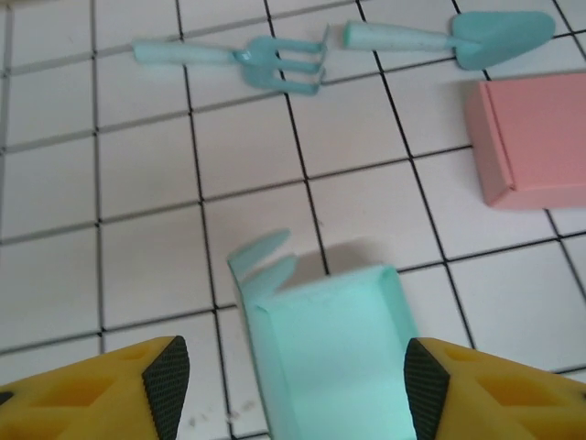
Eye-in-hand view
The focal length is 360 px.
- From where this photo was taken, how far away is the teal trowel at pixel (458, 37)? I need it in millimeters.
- 365mm
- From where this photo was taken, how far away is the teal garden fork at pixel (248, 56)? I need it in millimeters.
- 372mm
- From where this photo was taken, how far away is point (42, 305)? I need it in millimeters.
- 318mm
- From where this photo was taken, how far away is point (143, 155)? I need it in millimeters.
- 357mm
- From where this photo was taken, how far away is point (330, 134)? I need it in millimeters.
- 350mm
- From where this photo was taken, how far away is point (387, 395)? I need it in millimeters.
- 278mm
